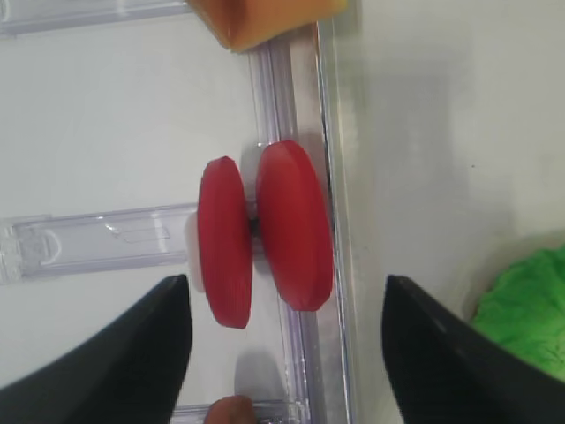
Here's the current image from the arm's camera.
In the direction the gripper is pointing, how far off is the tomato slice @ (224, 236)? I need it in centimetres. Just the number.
5.6
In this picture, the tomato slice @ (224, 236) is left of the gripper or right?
left
